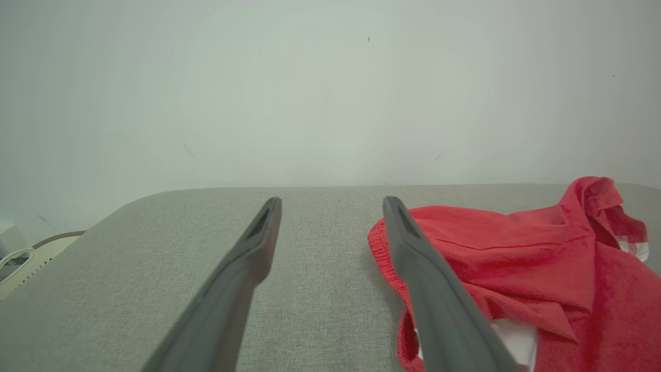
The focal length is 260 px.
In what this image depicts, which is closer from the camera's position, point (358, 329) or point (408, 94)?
point (358, 329)

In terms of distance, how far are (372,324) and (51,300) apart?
30.3 centimetres

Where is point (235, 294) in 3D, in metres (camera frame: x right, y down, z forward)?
(-0.025, 0.028, 0.067)

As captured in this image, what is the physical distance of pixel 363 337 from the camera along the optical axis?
7.69 inches

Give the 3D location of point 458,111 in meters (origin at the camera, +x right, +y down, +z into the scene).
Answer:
(0.271, -0.157, 0.539)

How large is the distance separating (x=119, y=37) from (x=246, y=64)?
0.241 metres

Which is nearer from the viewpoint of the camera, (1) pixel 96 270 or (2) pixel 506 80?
(1) pixel 96 270

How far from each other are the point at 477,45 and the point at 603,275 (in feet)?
1.483

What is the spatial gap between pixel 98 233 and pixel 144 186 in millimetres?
286

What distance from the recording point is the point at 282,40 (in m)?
0.469

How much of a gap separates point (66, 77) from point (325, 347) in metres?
0.683

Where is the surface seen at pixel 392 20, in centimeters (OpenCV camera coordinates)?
(11.4, -30.6, 46.1)

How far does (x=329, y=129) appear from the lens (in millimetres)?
545

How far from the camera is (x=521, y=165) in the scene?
59.6cm

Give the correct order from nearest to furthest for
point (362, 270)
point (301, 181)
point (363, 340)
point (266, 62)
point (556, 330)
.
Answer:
point (556, 330) < point (363, 340) < point (362, 270) < point (266, 62) < point (301, 181)

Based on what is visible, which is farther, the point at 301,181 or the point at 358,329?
the point at 301,181

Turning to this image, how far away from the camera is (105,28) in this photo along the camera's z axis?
1.454 feet

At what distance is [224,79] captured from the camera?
0.494 meters

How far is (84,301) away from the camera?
0.229 metres

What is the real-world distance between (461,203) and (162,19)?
60.2 cm

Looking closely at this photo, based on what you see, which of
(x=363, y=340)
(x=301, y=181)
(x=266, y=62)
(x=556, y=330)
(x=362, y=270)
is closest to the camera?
(x=556, y=330)

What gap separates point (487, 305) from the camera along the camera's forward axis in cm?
17.0

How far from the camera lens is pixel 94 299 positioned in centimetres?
23.0
